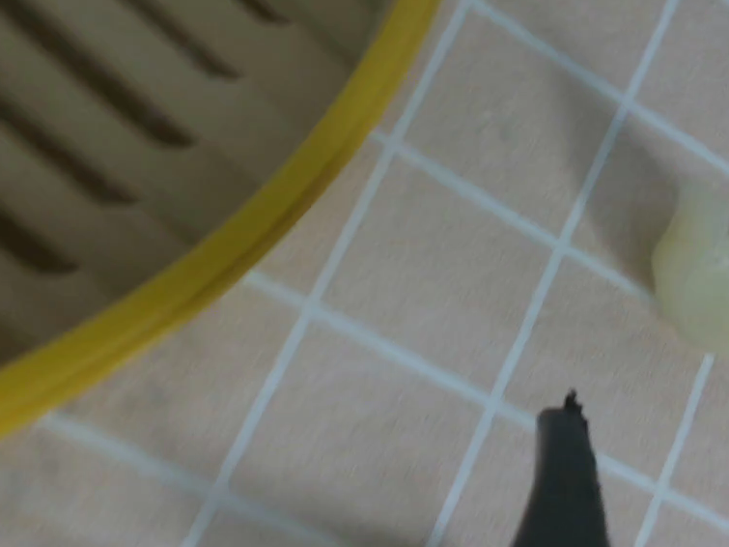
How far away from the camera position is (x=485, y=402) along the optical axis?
19.9cm

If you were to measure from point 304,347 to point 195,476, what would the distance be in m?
0.034

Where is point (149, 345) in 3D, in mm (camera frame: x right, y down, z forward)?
(-40, 13, 165)

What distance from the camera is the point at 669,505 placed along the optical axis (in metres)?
0.206

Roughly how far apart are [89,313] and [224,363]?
2.9 cm

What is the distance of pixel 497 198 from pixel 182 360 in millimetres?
80

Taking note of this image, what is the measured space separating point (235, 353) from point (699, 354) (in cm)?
11.3

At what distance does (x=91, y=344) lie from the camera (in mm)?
160

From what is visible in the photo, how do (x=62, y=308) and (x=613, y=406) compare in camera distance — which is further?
(x=613, y=406)

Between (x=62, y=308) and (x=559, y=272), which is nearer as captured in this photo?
(x=62, y=308)

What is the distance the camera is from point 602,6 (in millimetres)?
218

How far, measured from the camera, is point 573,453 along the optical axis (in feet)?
0.318

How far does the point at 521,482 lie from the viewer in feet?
0.651

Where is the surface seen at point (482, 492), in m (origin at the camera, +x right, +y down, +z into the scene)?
(0.026, 0.049, 0.196)

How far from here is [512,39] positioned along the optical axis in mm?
211

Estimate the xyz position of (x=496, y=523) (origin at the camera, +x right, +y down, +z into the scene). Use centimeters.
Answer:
(3.0, 5.6, 19.6)

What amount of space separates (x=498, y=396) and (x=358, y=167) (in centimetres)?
6.1

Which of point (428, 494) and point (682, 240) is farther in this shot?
point (682, 240)

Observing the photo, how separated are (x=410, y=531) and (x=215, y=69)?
0.108 m

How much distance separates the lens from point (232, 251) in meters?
0.165

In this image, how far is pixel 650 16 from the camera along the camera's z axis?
0.221 meters
